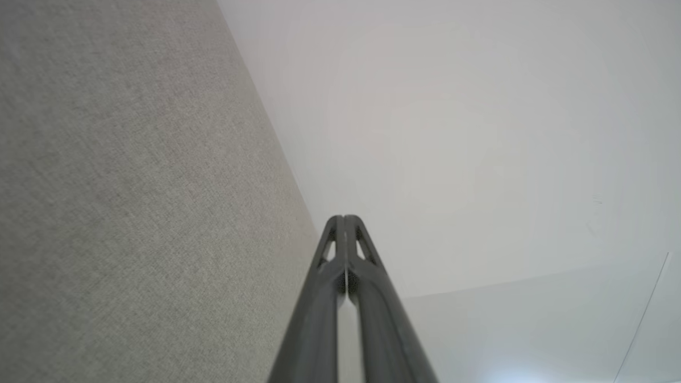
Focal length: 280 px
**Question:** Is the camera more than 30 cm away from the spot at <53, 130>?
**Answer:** no

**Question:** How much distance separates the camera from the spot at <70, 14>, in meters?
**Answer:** 0.148 m

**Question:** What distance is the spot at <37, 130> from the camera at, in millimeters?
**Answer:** 125 mm

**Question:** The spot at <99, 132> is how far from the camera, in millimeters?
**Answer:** 153 mm

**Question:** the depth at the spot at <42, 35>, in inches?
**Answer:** 5.2 in

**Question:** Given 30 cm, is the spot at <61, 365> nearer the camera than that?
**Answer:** yes

